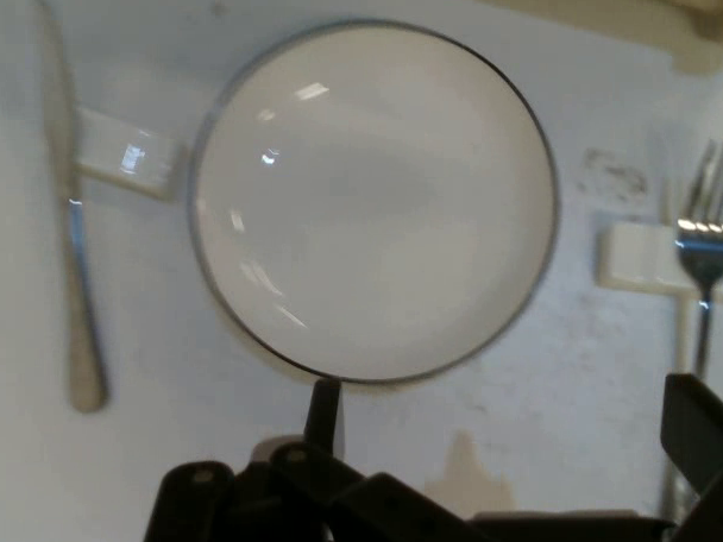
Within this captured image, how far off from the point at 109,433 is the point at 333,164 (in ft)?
0.597

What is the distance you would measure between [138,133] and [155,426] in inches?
6.07

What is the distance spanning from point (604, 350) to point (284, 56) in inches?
8.89

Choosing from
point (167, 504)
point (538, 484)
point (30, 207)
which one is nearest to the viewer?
point (167, 504)

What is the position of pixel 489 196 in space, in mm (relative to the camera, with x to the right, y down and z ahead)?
(68, -39, 380)

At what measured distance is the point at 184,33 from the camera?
1.336 ft

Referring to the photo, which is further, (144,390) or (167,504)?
(144,390)

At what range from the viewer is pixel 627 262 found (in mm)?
365

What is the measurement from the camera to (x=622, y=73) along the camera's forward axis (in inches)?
15.38

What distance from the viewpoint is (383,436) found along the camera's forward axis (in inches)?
14.41

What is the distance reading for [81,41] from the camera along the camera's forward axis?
1.348 feet

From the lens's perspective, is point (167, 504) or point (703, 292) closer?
point (167, 504)

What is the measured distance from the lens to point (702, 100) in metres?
0.385

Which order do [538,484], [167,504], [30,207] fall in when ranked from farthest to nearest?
[30,207]
[538,484]
[167,504]

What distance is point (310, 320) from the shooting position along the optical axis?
0.372 metres

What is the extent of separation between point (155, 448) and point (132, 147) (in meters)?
0.158

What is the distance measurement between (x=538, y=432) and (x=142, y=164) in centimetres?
24.7

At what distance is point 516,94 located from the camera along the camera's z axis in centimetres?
37.9

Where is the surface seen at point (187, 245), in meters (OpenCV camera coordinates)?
(-0.094, -0.014, 0.389)

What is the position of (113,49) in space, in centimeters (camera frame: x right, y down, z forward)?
(-13.9, -12.5, 40.9)

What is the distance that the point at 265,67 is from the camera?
1.248 feet

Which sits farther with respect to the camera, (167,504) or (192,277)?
(192,277)

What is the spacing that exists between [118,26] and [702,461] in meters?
0.379
